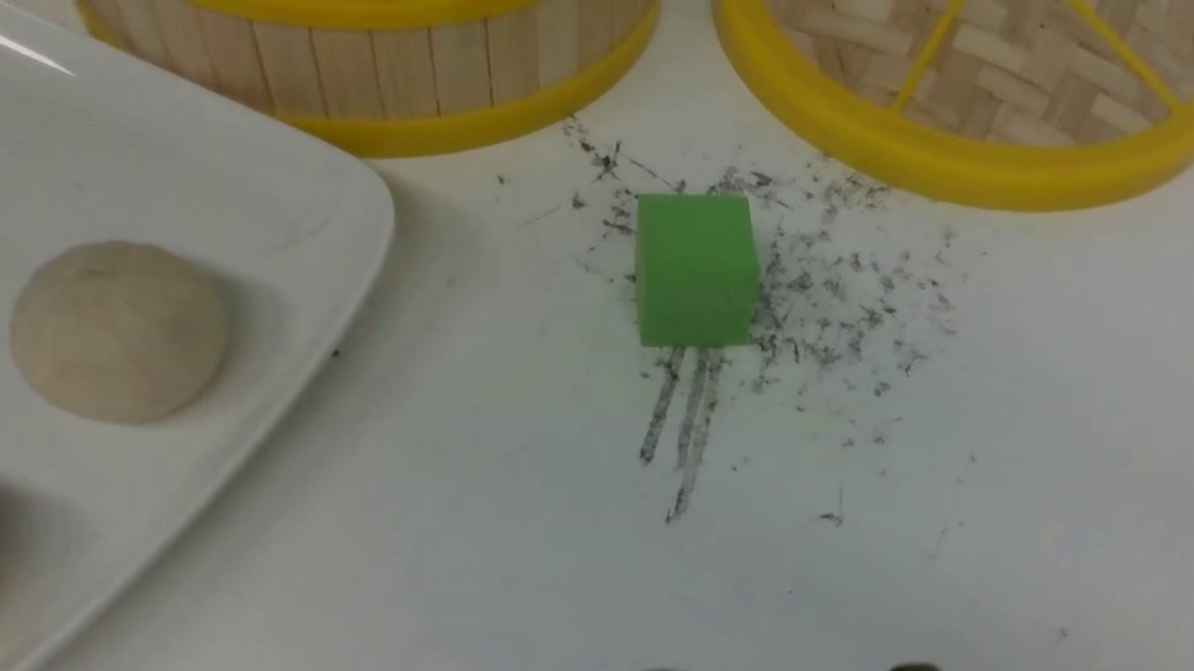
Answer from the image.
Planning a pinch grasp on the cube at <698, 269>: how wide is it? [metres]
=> 0.037 metres
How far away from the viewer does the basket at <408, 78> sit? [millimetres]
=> 364 millimetres
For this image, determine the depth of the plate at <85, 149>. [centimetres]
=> 36.4 centimetres
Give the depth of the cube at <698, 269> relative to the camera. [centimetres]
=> 33.4 centimetres
